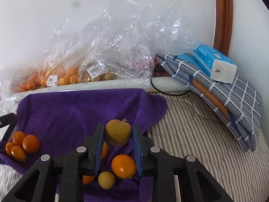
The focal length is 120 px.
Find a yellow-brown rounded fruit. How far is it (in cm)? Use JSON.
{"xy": [119, 132], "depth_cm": 11.0}
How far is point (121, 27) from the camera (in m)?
0.261
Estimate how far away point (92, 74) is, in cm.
31.6
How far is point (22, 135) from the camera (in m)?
0.191
